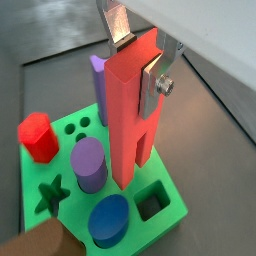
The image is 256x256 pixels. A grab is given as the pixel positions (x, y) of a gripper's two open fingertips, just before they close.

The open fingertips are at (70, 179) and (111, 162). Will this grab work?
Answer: Yes

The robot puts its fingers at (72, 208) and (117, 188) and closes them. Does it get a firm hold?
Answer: No

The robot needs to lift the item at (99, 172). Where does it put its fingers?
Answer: [[69, 180], [111, 157]]

